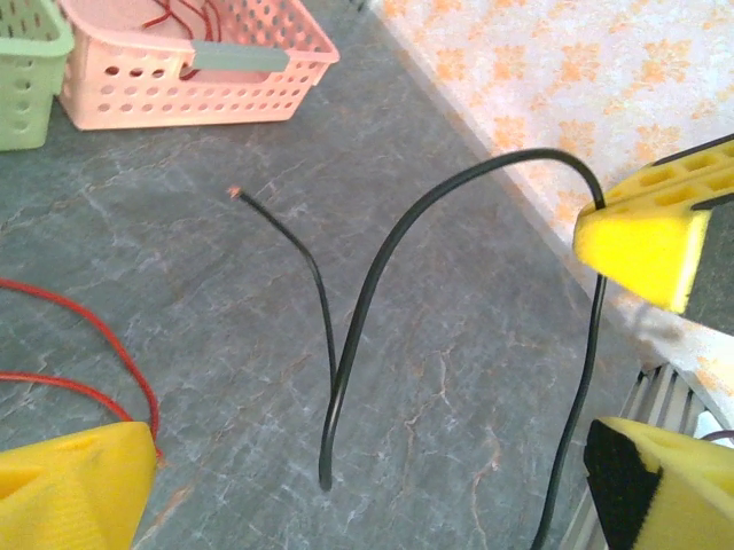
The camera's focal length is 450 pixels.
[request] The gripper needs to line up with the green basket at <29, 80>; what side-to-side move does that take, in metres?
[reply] Left by 0.18 metres.
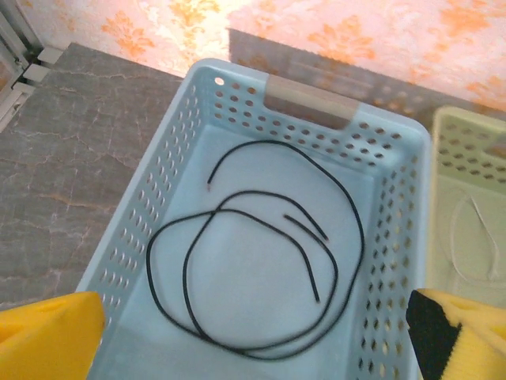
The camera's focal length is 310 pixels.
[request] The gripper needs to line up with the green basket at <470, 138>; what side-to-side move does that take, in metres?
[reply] Right by 0.20 metres.
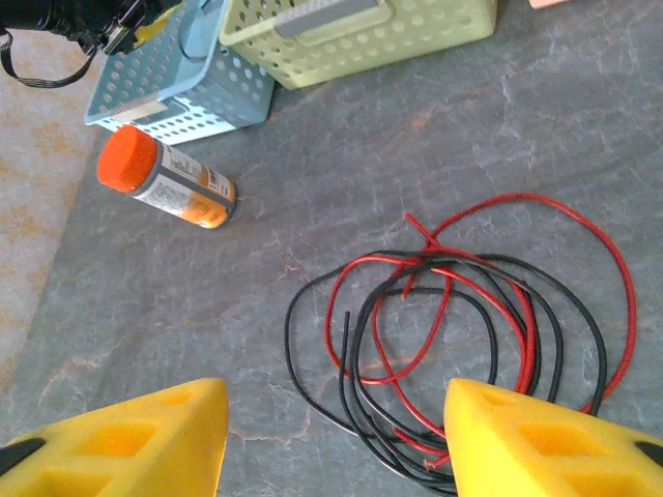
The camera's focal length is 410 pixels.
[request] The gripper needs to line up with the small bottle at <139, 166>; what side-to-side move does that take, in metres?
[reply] Left by 0.15 metres.
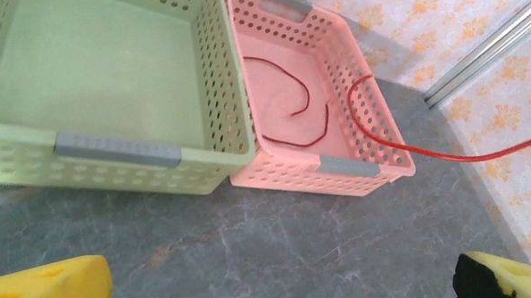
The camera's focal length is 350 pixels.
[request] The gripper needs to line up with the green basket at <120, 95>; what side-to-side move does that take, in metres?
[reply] Left by 0.16 metres.
